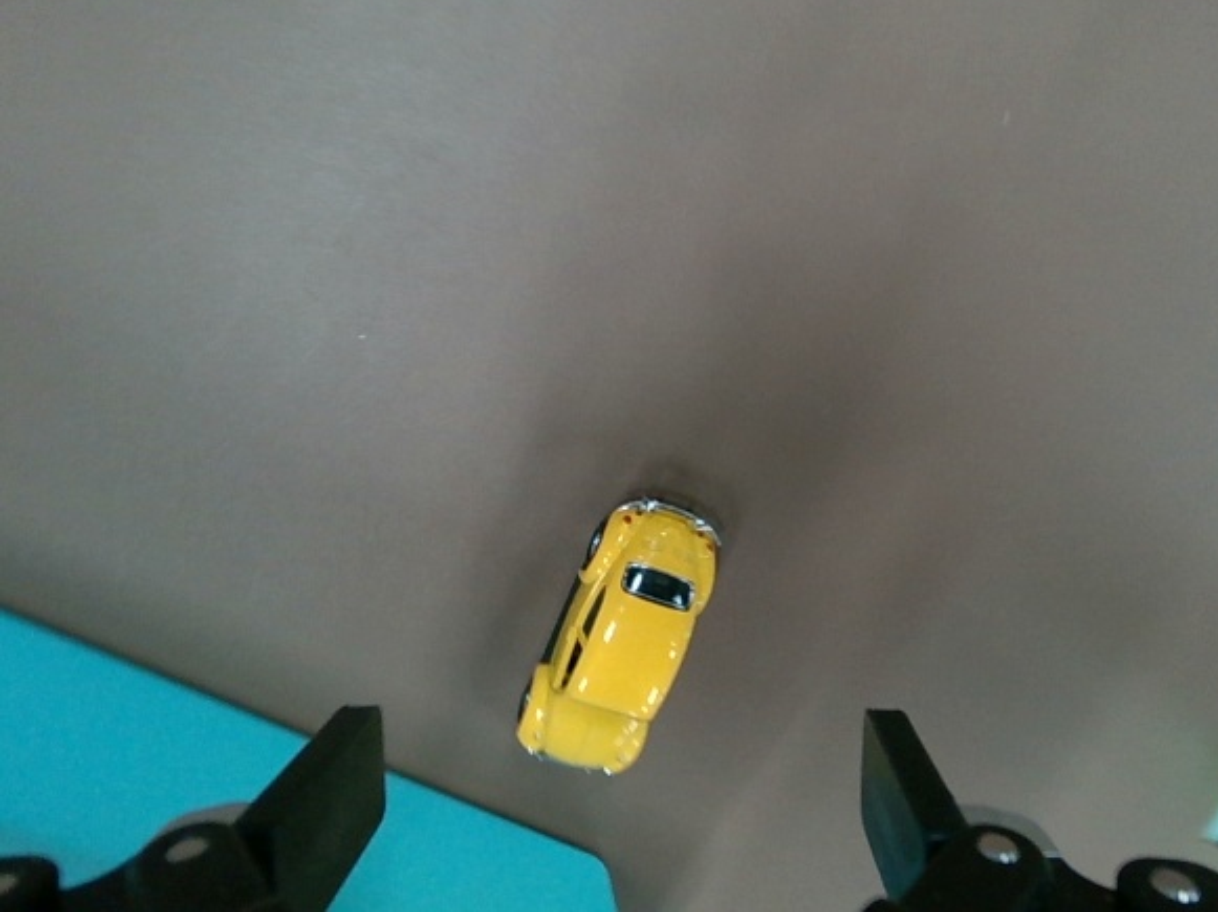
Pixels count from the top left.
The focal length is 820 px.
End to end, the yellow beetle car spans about 0.09 meters.
